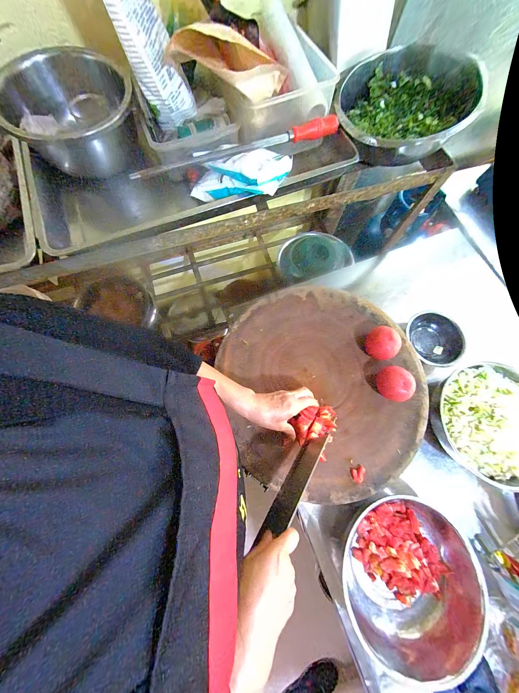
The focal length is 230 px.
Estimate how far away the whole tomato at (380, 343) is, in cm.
51.7
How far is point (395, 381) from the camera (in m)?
0.465
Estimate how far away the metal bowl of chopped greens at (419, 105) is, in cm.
46.3
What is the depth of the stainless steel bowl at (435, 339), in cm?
60.2
